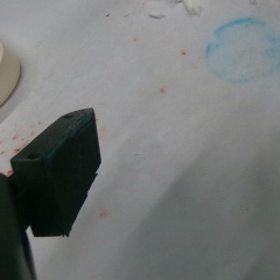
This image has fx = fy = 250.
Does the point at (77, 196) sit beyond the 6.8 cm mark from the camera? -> yes
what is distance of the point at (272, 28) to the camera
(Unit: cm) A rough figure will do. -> about 14 cm
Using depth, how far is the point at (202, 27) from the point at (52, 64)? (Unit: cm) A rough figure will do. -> about 11 cm
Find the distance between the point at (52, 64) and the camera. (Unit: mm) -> about 203 mm
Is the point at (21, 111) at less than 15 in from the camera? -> yes
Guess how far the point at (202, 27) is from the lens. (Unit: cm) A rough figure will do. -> about 16 cm
